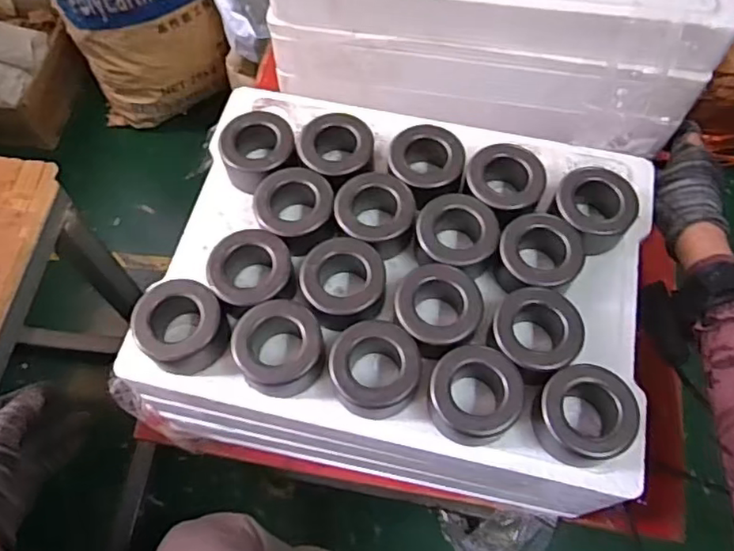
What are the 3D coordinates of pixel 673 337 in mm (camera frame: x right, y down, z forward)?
(262, 53, 508)

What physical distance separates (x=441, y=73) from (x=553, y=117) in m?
0.11

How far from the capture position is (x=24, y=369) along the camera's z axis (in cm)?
131.1

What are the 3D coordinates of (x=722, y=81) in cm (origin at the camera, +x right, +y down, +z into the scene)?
(79.4, -43.4, 132.8)

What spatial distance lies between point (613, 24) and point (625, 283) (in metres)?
0.20

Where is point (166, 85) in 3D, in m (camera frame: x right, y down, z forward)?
(-0.494, -0.469, 1.464)

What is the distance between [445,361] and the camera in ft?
1.31

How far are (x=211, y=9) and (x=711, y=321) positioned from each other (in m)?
1.26

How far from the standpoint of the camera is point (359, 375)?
43.4 centimetres

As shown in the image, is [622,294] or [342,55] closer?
[622,294]

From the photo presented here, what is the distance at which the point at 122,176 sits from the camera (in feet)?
5.28

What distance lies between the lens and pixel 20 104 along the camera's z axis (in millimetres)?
1404

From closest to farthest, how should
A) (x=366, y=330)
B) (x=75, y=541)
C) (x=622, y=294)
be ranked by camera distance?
(x=366, y=330) < (x=622, y=294) < (x=75, y=541)

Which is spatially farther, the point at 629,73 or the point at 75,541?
the point at 75,541

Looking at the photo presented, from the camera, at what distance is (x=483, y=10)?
19.35 inches

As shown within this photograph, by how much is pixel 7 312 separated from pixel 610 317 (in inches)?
25.05

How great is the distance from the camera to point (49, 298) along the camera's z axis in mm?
1297

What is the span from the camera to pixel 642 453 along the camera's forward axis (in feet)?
1.34

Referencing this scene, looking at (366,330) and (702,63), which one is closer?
(366,330)

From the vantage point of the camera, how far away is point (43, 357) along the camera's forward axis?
1.33 metres

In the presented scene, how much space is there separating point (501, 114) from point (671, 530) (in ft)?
1.32

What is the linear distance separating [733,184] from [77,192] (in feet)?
5.50

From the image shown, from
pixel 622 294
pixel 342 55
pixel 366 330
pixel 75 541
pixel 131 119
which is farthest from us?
pixel 131 119
